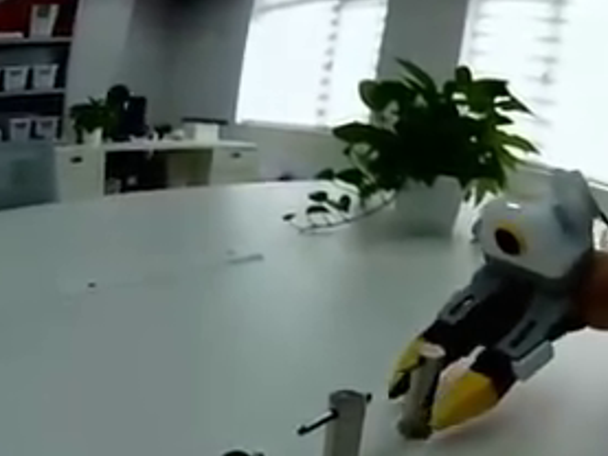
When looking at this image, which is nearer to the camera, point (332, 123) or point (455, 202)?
point (455, 202)

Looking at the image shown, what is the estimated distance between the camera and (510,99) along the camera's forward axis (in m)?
0.840

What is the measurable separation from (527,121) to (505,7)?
30.37 inches

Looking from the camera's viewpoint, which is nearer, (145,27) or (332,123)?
(332,123)

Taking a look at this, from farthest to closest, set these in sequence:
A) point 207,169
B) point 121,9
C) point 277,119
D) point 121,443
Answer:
point 121,9 > point 277,119 > point 207,169 > point 121,443

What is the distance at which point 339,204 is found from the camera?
82.8 centimetres

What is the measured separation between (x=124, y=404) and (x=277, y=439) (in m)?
0.117

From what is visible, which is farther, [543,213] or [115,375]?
[115,375]

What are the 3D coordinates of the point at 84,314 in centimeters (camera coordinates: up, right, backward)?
(-7.9, -23.1, -43.9)

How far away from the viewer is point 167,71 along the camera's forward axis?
5440mm

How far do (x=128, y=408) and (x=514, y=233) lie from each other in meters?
0.291

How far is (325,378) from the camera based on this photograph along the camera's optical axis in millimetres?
361

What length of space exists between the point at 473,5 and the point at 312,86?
1.533 metres

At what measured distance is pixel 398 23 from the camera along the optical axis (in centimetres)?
299.5

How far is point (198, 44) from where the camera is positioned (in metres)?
4.989

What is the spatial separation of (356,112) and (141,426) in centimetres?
332.8

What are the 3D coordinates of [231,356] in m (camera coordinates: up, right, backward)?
(-0.107, -0.064, -0.384)

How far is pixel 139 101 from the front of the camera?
11.923 ft

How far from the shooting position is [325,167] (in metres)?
3.612

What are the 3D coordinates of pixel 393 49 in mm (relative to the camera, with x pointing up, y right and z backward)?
(1262, 572, -3023)

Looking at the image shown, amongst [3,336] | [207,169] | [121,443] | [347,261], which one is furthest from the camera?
[207,169]

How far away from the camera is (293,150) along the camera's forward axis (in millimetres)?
3884

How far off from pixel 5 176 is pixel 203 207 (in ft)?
1.668
